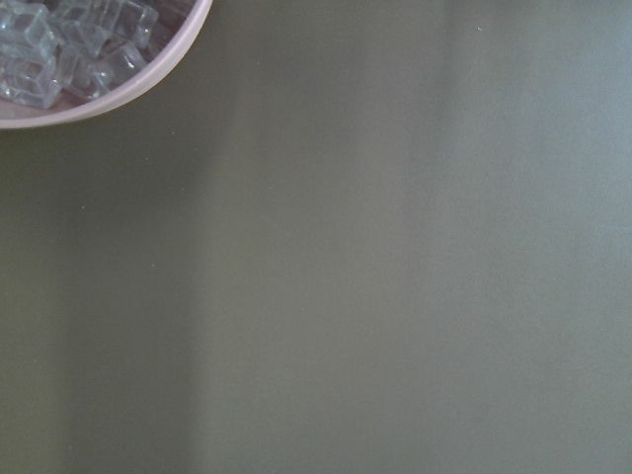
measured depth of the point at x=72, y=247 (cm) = 29.8
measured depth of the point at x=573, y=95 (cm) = 31.2
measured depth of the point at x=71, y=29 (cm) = 23.1
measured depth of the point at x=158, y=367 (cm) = 30.9
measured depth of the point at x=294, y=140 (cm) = 30.2
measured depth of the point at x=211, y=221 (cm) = 30.3
